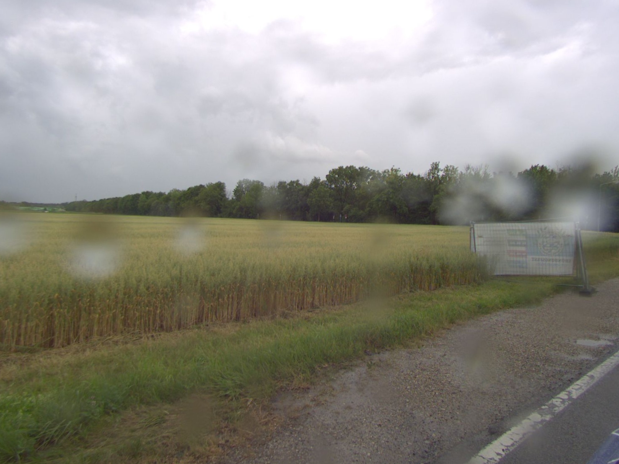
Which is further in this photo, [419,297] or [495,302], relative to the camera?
[419,297]

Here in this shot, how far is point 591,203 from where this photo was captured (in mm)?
71422

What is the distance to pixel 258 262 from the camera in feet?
26.7

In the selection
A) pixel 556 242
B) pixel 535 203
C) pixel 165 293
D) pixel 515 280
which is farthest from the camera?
pixel 535 203

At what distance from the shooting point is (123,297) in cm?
654

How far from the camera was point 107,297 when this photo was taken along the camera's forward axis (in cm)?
594

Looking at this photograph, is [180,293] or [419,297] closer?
[180,293]

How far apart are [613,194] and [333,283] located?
8138 cm

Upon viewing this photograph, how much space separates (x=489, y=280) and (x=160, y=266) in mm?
9706

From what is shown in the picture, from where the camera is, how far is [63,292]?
19.0 ft

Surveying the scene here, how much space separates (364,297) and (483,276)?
5.80 metres

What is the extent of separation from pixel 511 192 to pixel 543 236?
72.2 meters

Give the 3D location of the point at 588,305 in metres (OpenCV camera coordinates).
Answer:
(6.00, 1.51, 9.27)

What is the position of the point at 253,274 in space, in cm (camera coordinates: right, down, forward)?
(-104, 76, 771)

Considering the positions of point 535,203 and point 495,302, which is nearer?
point 495,302

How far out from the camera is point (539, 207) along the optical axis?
77.9 metres

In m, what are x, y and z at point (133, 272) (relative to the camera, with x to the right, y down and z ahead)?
(-2.86, 0.63, 6.65)

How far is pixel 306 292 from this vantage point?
8763 mm

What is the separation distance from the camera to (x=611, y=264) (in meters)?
19.0

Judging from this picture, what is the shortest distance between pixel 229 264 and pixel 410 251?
660 centimetres

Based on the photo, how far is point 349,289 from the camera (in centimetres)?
975

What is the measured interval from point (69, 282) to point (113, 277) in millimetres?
795

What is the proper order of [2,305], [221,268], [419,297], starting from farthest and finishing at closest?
[419,297]
[221,268]
[2,305]
